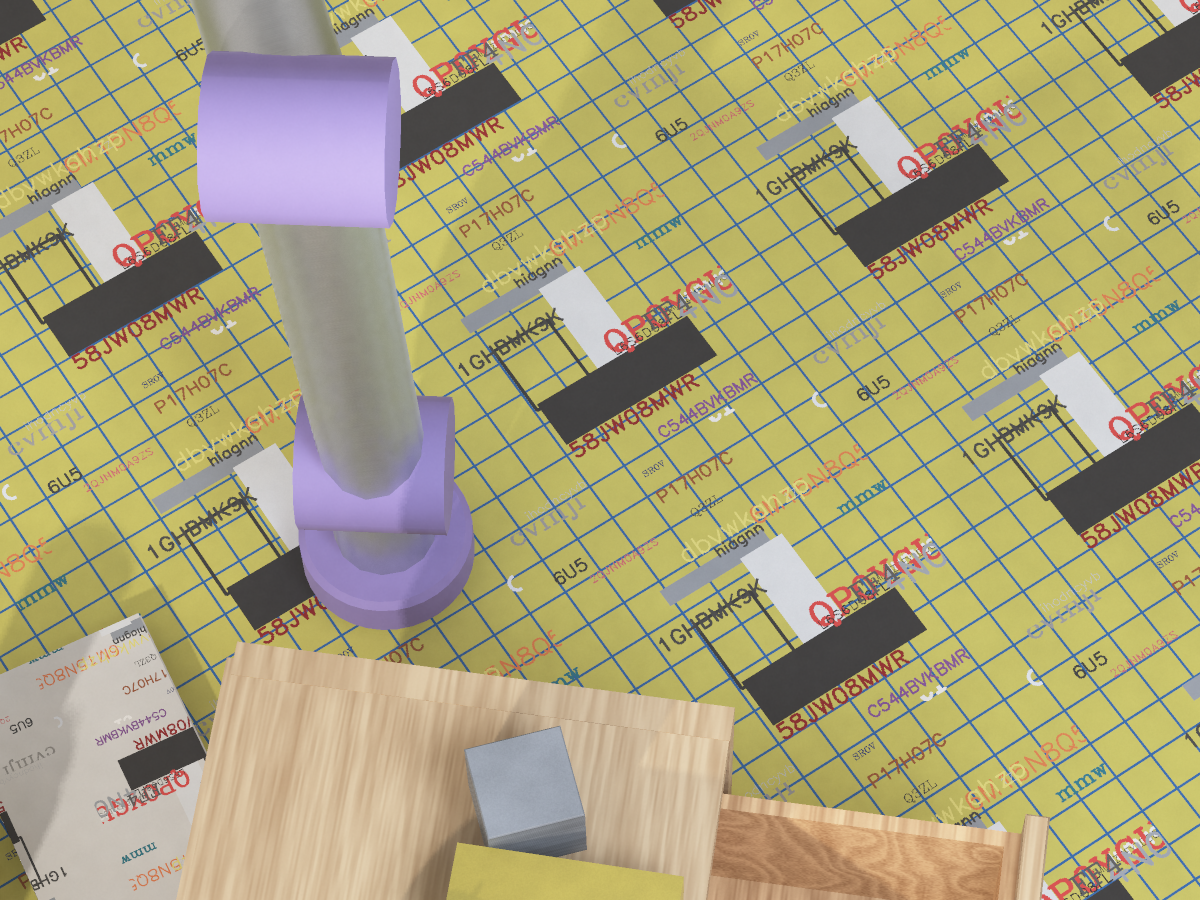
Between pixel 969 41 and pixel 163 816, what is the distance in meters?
0.712

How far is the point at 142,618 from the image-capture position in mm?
2262

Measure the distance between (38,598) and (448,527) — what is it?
0.868 ft

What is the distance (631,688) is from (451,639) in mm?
110

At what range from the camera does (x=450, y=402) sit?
217.6cm

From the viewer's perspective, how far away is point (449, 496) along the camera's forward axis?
7.204 feet

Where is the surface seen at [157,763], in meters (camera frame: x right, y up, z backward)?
(-0.253, -0.179, -2.220)

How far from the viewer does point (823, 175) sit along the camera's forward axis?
240.8 cm

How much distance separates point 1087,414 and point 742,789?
0.319 m

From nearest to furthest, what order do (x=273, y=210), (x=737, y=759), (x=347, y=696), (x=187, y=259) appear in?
(x=273, y=210)
(x=347, y=696)
(x=737, y=759)
(x=187, y=259)

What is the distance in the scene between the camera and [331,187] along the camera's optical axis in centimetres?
173.8

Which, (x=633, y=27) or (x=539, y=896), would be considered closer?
(x=539, y=896)

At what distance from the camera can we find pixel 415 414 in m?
2.100

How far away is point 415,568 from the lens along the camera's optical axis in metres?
2.254

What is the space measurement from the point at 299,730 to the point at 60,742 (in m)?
0.350

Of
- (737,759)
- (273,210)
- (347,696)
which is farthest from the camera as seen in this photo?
(737,759)

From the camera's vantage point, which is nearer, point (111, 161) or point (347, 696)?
point (347, 696)

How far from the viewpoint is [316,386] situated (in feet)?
6.557

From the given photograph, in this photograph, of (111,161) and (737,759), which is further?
(111,161)

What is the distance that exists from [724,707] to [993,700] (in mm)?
371

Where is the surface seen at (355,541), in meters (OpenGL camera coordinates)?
(-0.140, -0.052, -2.219)

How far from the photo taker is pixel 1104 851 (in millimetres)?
2207

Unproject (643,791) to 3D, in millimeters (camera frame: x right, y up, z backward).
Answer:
(21, -167, -1900)
